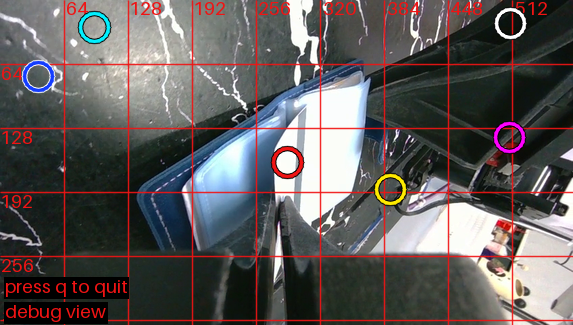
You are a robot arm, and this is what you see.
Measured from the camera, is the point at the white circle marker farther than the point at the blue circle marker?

Yep.

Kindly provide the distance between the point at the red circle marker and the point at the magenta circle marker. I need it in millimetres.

114

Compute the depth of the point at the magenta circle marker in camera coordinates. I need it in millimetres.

147

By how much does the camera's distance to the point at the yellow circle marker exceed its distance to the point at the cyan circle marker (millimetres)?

285

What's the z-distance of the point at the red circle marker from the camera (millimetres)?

153

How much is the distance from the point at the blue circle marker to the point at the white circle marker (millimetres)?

204

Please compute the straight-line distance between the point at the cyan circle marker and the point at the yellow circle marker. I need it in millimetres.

349

